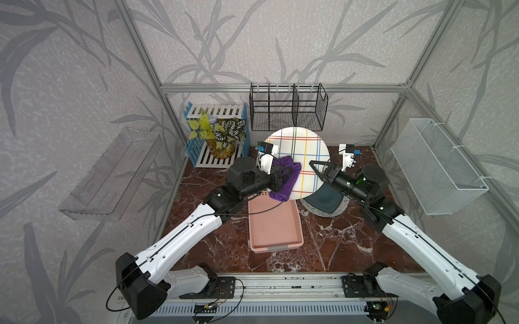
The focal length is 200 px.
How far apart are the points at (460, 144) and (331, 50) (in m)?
0.610
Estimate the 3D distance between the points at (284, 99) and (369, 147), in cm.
62.0
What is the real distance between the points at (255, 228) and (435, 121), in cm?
86.7
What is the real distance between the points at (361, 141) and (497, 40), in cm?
70.8
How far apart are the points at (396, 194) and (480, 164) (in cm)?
44.6
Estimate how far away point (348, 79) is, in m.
0.957
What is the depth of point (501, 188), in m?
0.592
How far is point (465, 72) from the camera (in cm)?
70.1
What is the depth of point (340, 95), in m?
1.024
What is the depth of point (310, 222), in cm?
92.1
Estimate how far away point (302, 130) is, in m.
0.695
